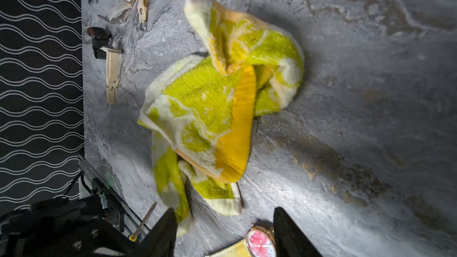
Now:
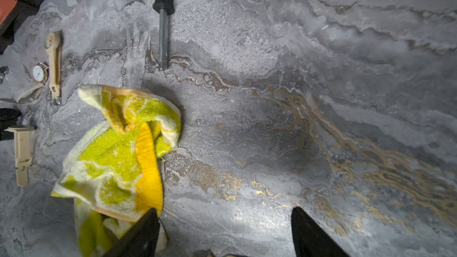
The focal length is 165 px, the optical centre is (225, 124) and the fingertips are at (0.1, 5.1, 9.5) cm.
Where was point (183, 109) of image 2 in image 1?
[308, 58]
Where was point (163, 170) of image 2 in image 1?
[255, 132]
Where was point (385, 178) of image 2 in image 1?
out of view
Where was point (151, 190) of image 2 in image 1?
[235, 149]
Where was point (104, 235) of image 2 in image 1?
[178, 175]
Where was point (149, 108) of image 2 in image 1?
[270, 44]
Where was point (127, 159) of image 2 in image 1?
[216, 107]
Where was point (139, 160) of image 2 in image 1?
[234, 113]
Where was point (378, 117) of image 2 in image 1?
out of view
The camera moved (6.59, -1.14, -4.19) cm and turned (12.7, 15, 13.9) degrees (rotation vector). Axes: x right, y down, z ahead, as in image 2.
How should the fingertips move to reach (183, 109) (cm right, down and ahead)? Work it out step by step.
Match in image 1: (308, 58)
Lens distortion: small
With the camera's turn undone = (308, 58) rotated by (-12.7, -15, -13.9) degrees = (245, 90)
Shift in x = 245 - 183 = 62 px
Pixels from centre = 245 - 225 = 20 px
Depth = (focal length * move right - pixels from centre * move ahead) / shift = (165 * 6.59 - 20 * (-4.19)) / 62 = (1087.35 - (-83.8)) / 62 = 1171.15 / 62 = 18.9 cm
Right of the camera = (x - centre x) * depth / focal length = (183 - 225) * 18.9 / 165 = -4.8 cm
Down from the camera = (y - centre y) * depth / focal length = (109 - 124) * 18.9 / 165 = -1.7 cm
From the fingertips = (right, down, depth) - fingertips = (-4.8, -1.7, 18.9) - (0.1, 5.1, 9.5) = (-4.9, -6.8, 9.4) cm
Between the fingers? no
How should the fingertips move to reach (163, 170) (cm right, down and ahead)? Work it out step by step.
Match in image 1: (255, 132)
Lens distortion: small
With the camera's turn undone = (255, 132) rotated by (-12.7, -15, -13.9) degrees = (218, 167)
Shift in x = 218 - 163 = 55 px
Pixels from centre = 218 - 225 = -7 px
Depth = (focal length * move right - pixels from centre * move ahead) / shift = (165 * 6.59 - (-7) * (-4.19)) / 55 = (1087.35 - 29.33) / 55 = 1058.02 / 55 = 19.2 cm
Right of the camera ≈ -7.3 cm
Down from the camera ≈ 5.0 cm
From the fingertips = (right, down, depth) - fingertips = (-7.3, 5.0, 19.2) - (0.1, 5.1, 9.5) = (-7.4, -0.1, 9.7) cm
Between the fingers? no
